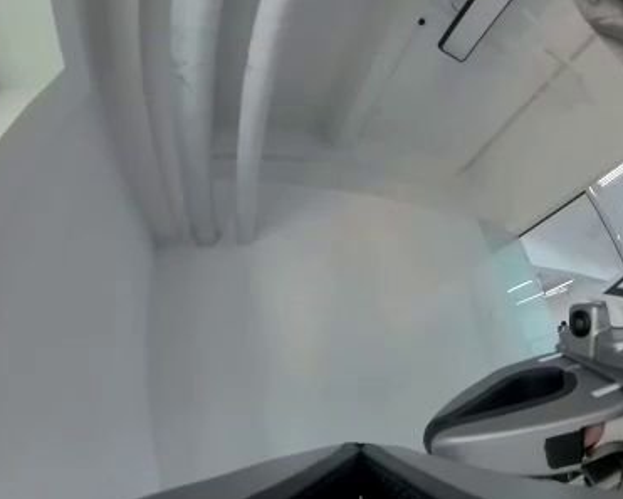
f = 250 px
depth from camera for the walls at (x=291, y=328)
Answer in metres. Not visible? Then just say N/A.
1.13 m.

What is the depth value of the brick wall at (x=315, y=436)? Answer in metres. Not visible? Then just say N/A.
N/A

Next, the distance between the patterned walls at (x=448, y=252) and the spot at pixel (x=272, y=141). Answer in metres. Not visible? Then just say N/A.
N/A

